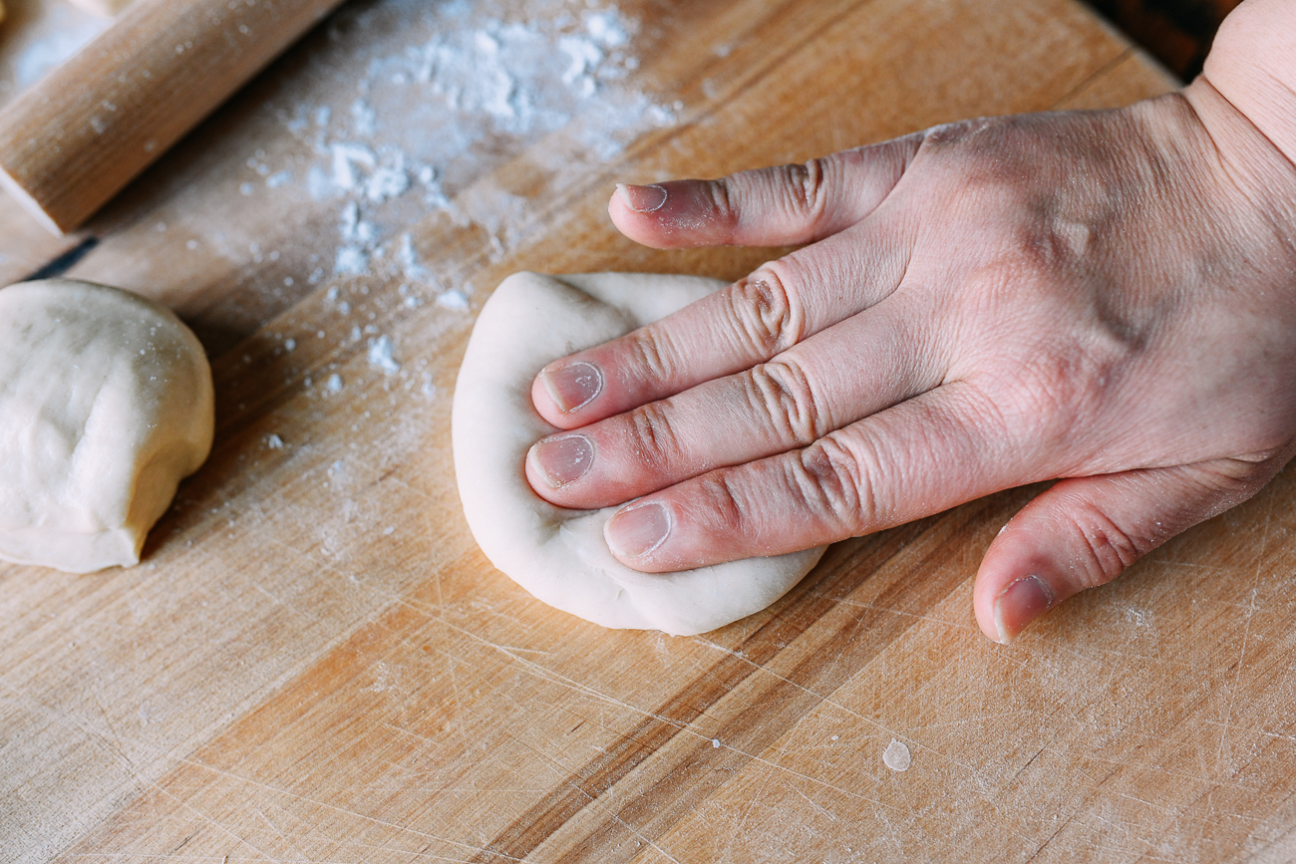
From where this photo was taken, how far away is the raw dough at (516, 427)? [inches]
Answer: approx. 8.4 inches
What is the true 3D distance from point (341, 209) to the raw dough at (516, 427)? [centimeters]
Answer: approx. 7.6 centimeters
